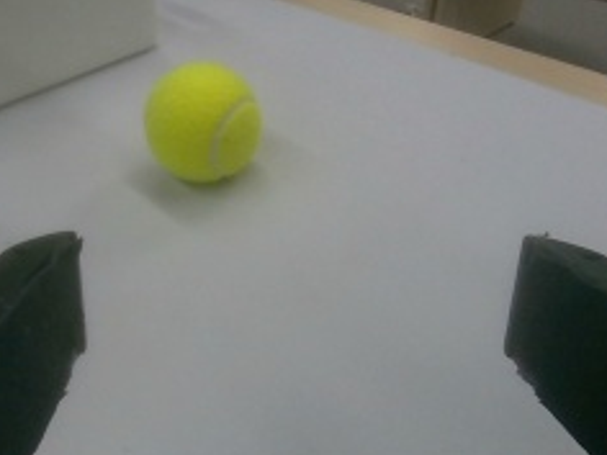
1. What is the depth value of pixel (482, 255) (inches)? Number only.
11.6
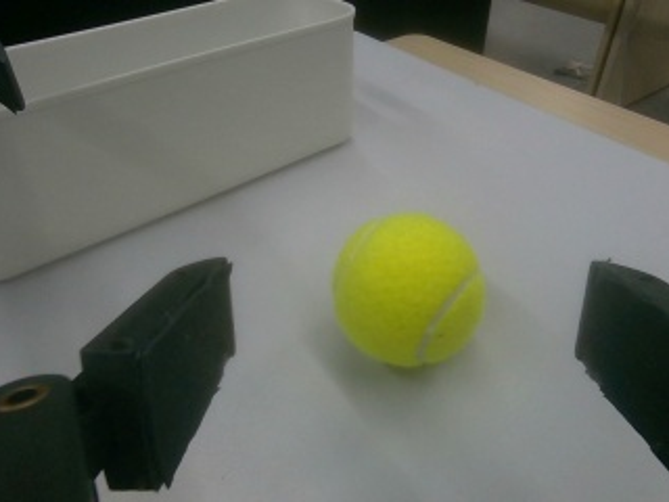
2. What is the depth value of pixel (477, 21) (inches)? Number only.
54.1
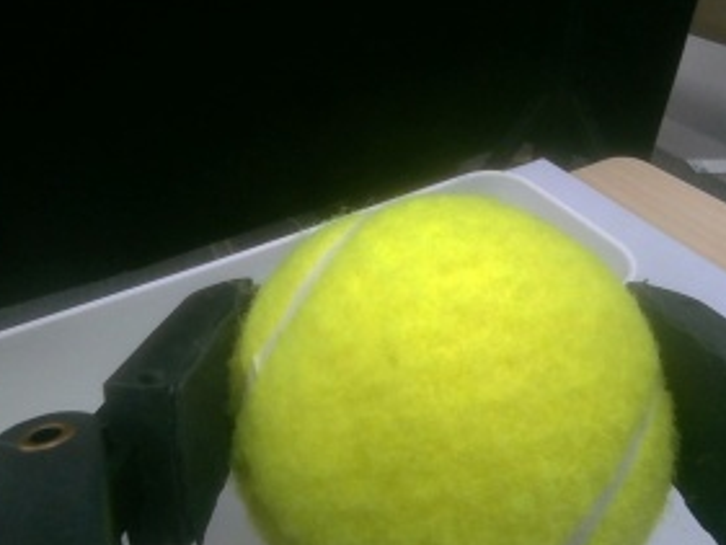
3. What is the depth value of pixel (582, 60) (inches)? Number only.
51.8
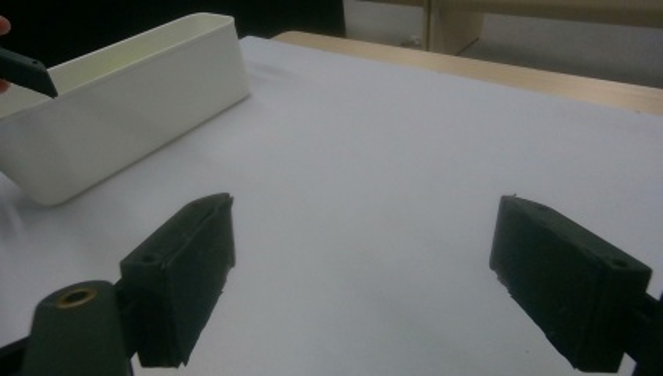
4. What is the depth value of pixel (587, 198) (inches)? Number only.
9.9
